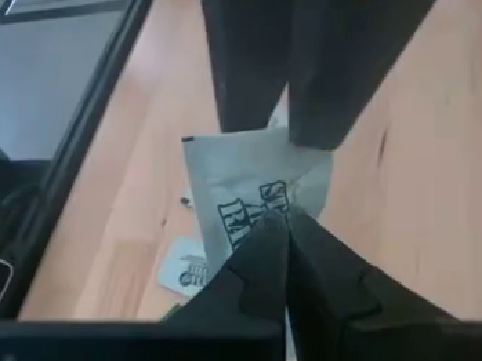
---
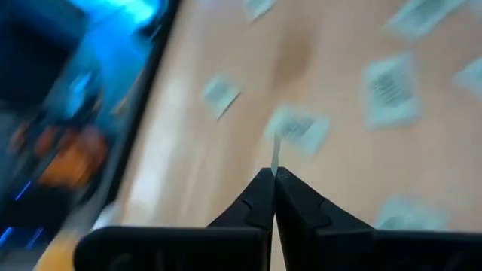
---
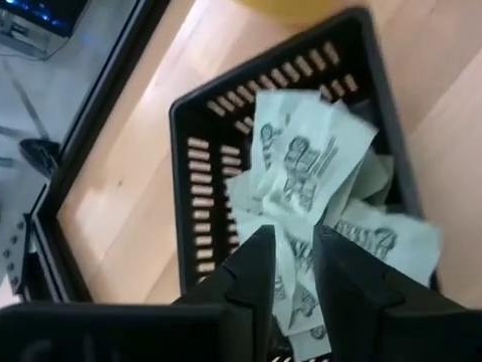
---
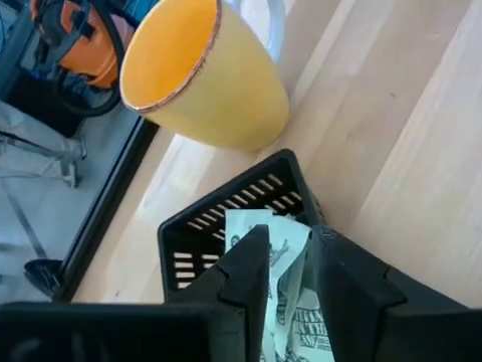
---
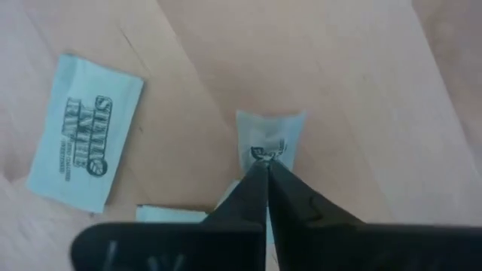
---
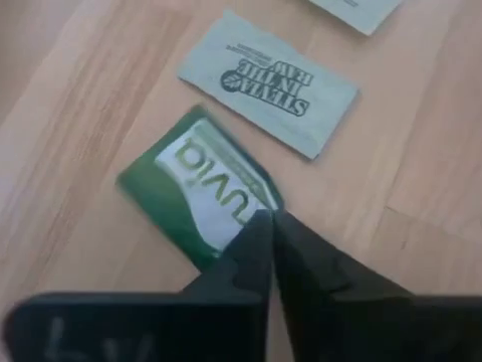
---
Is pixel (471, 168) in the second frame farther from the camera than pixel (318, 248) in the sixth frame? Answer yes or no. Yes.
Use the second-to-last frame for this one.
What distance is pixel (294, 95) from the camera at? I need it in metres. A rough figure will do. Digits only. 0.11
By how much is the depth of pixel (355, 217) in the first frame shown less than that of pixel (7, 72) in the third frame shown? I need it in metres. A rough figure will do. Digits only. 2.54
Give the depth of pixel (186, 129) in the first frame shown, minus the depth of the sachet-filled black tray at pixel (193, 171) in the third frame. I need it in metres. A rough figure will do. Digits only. 0.16
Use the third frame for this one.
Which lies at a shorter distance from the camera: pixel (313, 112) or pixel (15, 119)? pixel (313, 112)
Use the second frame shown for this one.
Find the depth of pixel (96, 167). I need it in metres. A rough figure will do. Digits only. 2.14
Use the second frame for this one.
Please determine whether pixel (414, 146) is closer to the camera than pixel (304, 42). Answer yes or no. Yes.
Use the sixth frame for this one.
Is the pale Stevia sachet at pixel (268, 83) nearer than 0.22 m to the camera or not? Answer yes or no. Yes.
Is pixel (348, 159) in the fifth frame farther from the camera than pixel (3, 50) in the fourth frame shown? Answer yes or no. No.
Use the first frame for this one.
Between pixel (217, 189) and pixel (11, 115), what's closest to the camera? pixel (217, 189)
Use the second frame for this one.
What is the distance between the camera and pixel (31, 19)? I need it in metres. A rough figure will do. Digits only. 2.29
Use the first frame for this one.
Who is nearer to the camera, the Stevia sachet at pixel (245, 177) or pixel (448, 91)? Stevia sachet at pixel (245, 177)
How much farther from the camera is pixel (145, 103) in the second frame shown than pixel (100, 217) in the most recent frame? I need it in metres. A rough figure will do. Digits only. 0.32
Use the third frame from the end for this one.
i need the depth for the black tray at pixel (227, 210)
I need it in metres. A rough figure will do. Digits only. 0.21
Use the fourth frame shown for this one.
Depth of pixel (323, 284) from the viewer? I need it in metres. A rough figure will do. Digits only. 0.09
